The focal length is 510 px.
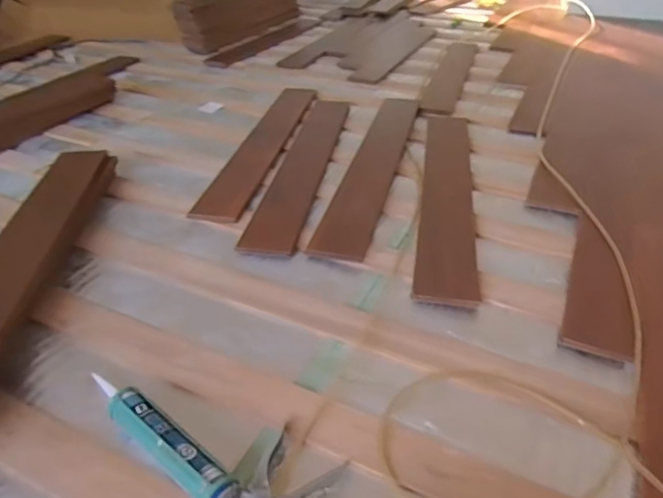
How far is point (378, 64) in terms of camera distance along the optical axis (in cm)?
212.6

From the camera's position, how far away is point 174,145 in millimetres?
1544

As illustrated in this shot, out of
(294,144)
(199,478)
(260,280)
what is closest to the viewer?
(199,478)

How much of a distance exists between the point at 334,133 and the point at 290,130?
141 mm

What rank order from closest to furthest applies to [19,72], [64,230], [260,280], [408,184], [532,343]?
1. [532,343]
2. [260,280]
3. [64,230]
4. [408,184]
5. [19,72]

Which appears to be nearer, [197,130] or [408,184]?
[408,184]

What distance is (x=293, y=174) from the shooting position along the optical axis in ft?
4.438

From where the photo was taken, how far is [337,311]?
37.16 inches

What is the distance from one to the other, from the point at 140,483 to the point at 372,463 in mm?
311

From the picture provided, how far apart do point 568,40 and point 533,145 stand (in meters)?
1.195

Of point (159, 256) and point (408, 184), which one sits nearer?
point (159, 256)

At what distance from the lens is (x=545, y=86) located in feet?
5.868

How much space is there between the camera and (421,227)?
3.750ft

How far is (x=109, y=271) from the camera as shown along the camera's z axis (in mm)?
1051

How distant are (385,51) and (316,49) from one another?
0.330 metres

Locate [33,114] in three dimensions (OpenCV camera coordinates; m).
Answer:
(-1.091, -0.492, 1.850)

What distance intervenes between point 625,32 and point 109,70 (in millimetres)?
2328

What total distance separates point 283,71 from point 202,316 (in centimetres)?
145.7

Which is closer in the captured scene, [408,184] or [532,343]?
[532,343]

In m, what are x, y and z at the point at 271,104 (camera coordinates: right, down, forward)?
(-0.217, -0.520, 1.821)

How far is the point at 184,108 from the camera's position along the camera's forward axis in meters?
1.765

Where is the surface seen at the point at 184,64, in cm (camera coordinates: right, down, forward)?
(-63.4, -79.6, 217.6)

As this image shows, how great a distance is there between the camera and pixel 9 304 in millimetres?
952
